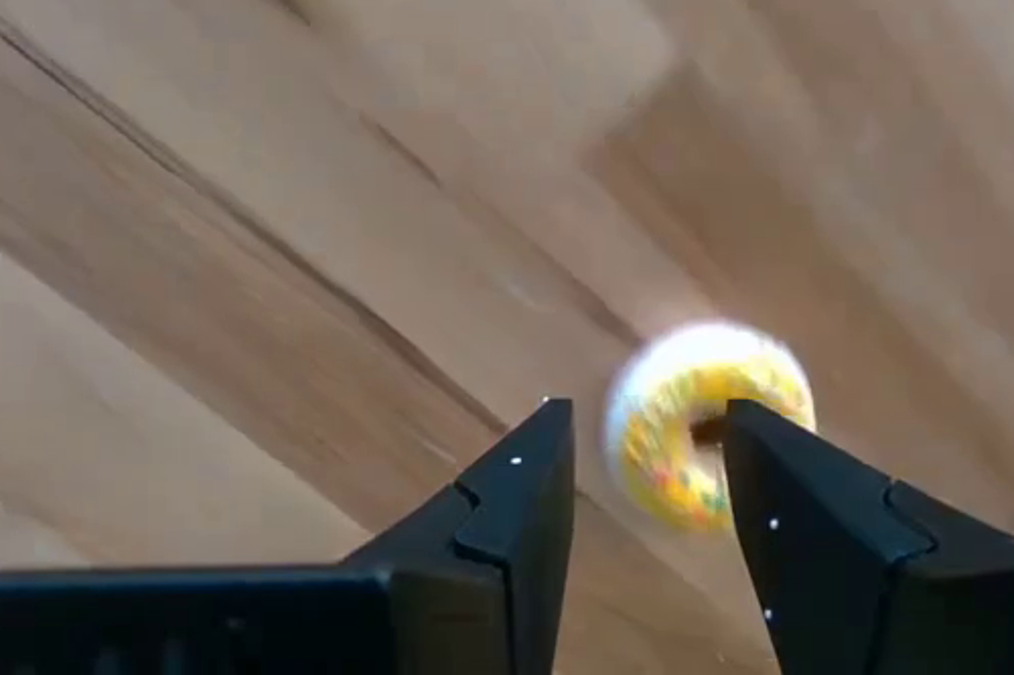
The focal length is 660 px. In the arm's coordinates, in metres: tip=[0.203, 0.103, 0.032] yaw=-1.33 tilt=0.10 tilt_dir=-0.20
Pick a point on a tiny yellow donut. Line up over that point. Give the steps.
Tiny yellow donut: pixel (714, 361)
Spot straight below the gripper: (634, 340)
Gap right in the picture ≈ 0.016 m
Gap up in the picture ≈ 0.000 m
Picture right, in the arm's axes = (cos(yaw), sin(yaw)) = (cos(-1.33), sin(-1.33)) = (0.238, -0.971)
Picture up, in the arm's axes = (-sin(yaw), cos(yaw)) = (0.971, 0.238)
Move = gap right × picture right + gap up × picture up = 0.016 × (0.238, -0.971) + 0.000 × (0.971, 0.238) = (0.004, -0.016) m
New position = tip + move = (0.203, 0.103) + (0.004, -0.016) = (0.207, 0.087) m
Distance to move = √(0.004² + (-0.016)²) = 0.016 m
Already lined up (within 0.02 m)? 0.016 < 0.02, so yes
